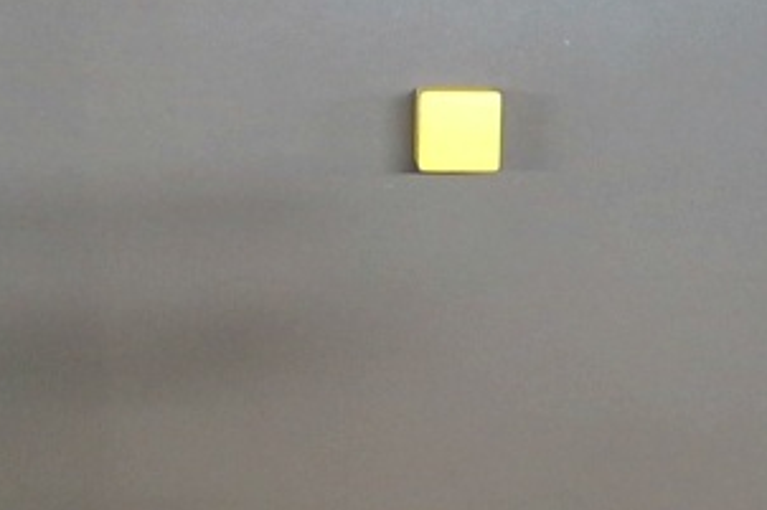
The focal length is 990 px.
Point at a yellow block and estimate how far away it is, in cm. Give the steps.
Position in the image: (458, 117)
Opposite edges: (415, 130), (501, 130)
Size in pixels = 501 - 415 = 86 px
Physical size ≈ 5.6 cm
Depth = focal length * physical size / size in pixels = 990 * 5.6 / 86 = 64.5 cm
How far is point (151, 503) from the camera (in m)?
0.704
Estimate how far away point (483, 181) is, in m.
0.668
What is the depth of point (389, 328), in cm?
68.4
